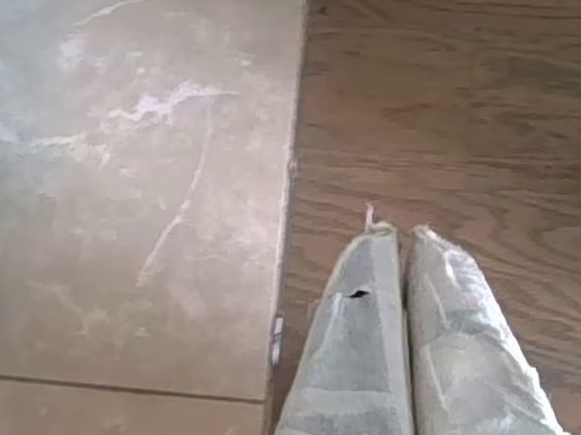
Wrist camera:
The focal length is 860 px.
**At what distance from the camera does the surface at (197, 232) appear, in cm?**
About 63.1 cm.

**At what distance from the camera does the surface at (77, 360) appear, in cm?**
About 60.9 cm.

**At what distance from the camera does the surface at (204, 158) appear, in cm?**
About 64.4 cm.

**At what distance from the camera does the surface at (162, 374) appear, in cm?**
About 60.5 cm.

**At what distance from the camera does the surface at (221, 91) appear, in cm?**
About 65.6 cm.

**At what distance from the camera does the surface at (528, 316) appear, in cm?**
About 60.9 cm.

